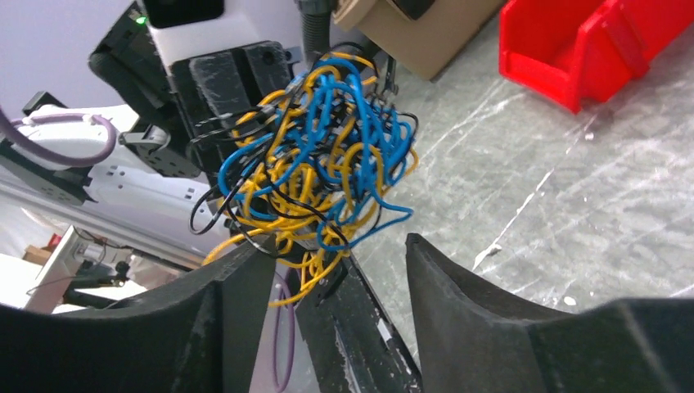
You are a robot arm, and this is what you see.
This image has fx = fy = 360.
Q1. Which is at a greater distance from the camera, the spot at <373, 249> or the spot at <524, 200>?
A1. the spot at <373, 249>

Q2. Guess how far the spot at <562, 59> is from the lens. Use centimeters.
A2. 36.3 centimetres

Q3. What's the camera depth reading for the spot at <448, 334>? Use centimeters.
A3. 8.0 centimetres

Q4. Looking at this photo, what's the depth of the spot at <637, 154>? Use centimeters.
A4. 26.4 centimetres

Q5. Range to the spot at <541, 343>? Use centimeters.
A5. 4.5 centimetres

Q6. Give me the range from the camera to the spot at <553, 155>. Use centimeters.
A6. 32.1 centimetres

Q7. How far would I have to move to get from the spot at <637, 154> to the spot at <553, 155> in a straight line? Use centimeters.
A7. 6.5 centimetres

